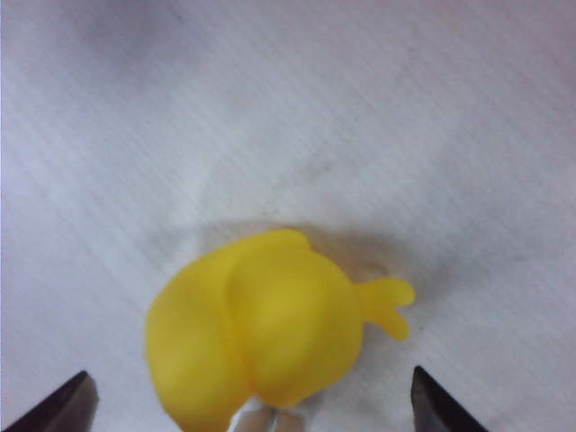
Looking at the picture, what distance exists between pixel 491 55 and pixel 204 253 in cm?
9.5

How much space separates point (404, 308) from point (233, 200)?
59 mm

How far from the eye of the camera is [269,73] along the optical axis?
11.0 centimetres

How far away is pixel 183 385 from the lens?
88 mm

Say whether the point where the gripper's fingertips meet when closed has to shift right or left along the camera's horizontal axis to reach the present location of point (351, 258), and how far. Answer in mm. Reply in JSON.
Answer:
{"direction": "right", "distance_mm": 26}

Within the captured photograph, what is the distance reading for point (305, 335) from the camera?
0.297ft

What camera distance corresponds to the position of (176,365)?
0.089m

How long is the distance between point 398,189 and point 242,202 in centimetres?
4.4

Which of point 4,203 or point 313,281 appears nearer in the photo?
point 313,281

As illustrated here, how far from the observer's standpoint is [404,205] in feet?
0.371

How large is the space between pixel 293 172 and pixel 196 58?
0.041m

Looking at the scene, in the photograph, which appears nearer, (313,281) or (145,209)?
(313,281)

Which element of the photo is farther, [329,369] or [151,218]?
[151,218]

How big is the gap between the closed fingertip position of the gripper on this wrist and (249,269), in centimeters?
2.4

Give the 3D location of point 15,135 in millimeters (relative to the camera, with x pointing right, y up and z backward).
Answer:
(-85, 24, -125)

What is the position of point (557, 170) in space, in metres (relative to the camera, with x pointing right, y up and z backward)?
(0.068, 0.011, -0.105)

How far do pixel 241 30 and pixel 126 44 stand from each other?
0.108 feet

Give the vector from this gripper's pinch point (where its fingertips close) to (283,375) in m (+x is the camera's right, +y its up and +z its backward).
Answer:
(0.007, 0.001, 0.005)

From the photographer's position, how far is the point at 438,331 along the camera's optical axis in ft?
0.395

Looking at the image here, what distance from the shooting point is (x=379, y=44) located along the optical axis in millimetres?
104

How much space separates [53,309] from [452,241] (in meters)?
0.130

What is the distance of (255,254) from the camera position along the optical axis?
10.3cm

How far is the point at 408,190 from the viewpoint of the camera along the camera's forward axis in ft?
0.367

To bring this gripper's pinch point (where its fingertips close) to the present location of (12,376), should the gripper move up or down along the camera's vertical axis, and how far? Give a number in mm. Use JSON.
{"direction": "down", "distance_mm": 22}

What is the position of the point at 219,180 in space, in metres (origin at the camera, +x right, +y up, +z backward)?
(-0.022, 0.010, -0.119)
